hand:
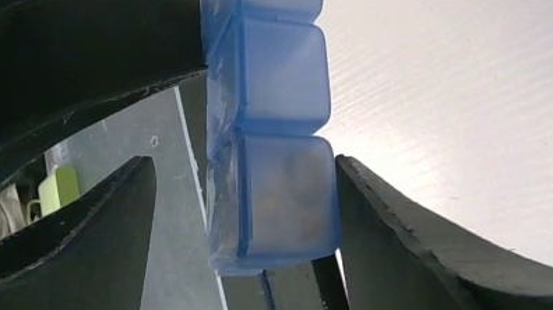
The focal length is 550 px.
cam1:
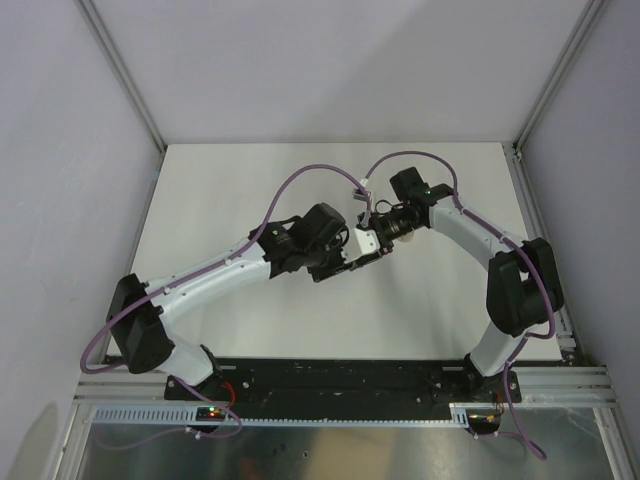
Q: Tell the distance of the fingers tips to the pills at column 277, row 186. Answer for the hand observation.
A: 1.0 inches
